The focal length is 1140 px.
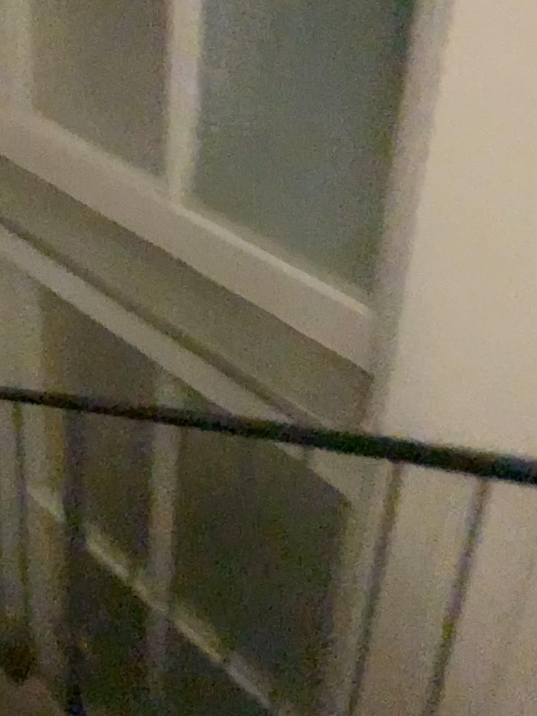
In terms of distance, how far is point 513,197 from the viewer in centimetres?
163

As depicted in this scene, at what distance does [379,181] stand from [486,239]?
17.3 inches

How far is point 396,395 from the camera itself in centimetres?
203

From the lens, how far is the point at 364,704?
2.34 metres

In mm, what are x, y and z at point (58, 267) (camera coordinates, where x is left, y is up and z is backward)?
(491, 214, -2632)

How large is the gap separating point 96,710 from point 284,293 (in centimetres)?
110

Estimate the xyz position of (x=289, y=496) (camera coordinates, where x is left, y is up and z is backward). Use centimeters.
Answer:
(-4, -27, -229)

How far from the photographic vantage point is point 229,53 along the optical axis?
2.29 meters

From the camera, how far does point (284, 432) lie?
2131mm

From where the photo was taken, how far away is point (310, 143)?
221cm

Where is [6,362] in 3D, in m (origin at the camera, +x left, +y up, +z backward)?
(0.78, -0.02, -3.36)

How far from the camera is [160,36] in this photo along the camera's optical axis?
2.44m

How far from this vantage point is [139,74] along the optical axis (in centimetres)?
258

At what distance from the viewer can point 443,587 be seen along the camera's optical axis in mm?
2046
